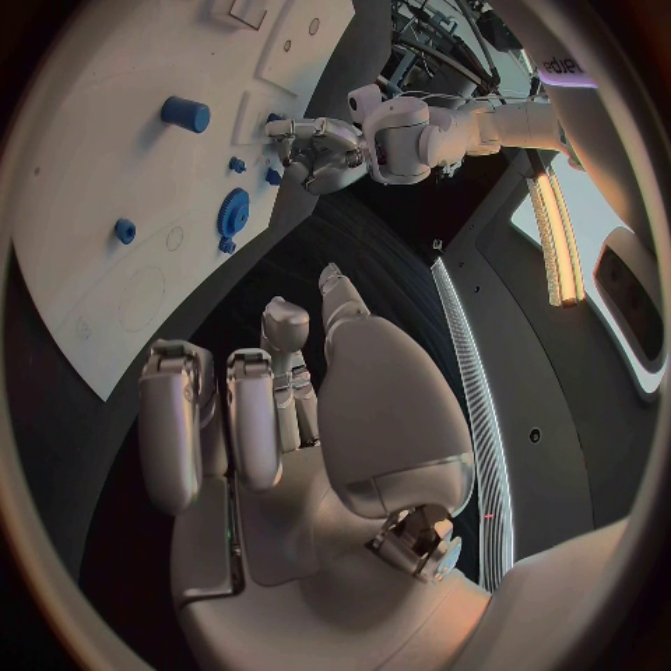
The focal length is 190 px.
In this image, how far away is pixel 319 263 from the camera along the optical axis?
1.065 m

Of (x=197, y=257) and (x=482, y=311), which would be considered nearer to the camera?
(x=197, y=257)

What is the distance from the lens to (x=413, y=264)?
2.199 metres

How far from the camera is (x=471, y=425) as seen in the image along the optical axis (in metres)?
1.150

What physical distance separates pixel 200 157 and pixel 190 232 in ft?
0.234

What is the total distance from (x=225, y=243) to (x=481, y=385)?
176.7 cm

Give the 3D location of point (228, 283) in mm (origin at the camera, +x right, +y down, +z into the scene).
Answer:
(-209, -87, 349)

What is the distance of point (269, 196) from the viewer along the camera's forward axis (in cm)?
31.5

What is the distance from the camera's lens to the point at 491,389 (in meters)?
1.138

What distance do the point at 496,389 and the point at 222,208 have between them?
1.742 metres

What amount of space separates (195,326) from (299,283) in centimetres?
64.0

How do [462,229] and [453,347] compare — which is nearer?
[453,347]

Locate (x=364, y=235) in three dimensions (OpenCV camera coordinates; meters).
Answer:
(0.335, -0.795, 1.748)

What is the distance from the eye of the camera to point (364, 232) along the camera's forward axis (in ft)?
5.905

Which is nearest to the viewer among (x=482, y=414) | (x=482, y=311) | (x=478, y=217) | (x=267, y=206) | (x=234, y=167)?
(x=234, y=167)

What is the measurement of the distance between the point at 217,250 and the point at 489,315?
2029 mm

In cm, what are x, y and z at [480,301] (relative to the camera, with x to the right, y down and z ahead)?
(153.0, -28.2, 155.4)

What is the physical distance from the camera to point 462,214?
2.155 meters

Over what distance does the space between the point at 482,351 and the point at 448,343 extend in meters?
0.356

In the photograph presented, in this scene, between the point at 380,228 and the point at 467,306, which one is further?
the point at 380,228

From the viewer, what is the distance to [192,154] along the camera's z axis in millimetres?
111

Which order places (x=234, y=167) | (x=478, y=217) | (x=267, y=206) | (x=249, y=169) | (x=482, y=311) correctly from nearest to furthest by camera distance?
(x=234, y=167)
(x=249, y=169)
(x=267, y=206)
(x=482, y=311)
(x=478, y=217)

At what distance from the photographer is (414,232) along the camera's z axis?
245.5 cm
